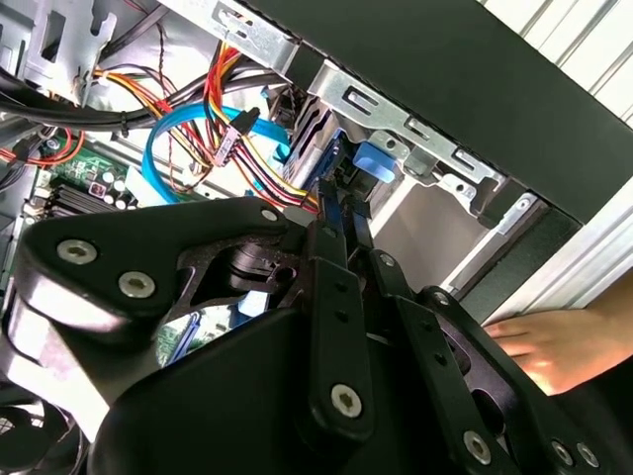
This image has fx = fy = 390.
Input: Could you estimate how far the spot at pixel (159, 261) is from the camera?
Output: 7.7 centimetres.
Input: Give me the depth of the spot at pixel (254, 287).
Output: 11.5 centimetres.
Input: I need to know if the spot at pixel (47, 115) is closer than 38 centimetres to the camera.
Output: Yes.
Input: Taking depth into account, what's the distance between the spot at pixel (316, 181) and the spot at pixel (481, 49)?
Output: 7.5 centimetres.
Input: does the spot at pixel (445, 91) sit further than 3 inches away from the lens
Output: Yes.
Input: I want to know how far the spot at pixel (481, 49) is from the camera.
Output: 12.3 centimetres.
